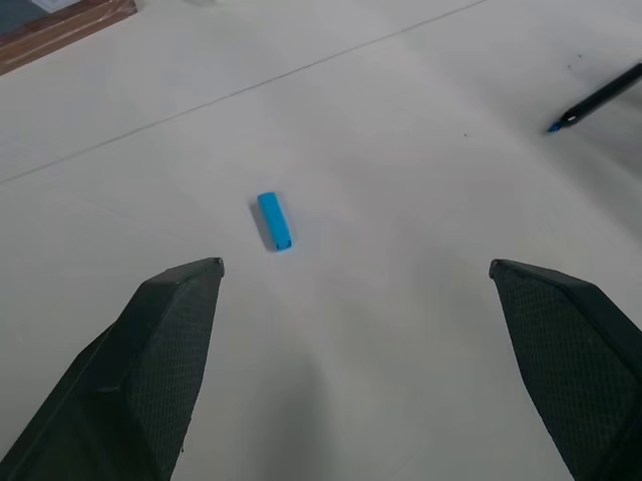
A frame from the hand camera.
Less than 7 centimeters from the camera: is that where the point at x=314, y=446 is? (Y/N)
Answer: N.
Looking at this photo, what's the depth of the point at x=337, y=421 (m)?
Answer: 0.159
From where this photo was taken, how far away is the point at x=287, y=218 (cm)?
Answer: 22.6
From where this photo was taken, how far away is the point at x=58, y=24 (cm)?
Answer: 31.7
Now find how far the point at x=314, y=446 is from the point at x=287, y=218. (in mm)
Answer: 119
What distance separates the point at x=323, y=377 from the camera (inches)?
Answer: 6.6
